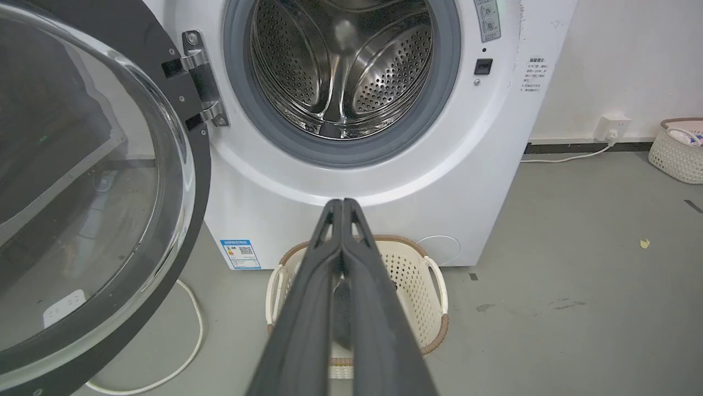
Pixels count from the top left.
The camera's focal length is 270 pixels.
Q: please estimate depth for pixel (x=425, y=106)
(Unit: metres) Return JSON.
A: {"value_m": 0.416}
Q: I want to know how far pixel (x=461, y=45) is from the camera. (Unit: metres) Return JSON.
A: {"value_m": 0.363}
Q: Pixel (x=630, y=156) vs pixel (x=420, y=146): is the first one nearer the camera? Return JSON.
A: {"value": false}
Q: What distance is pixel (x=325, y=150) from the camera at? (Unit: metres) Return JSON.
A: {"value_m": 0.481}
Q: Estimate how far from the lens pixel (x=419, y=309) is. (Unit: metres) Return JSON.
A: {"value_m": 0.527}
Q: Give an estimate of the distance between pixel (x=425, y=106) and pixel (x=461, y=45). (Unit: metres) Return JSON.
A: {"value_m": 0.095}
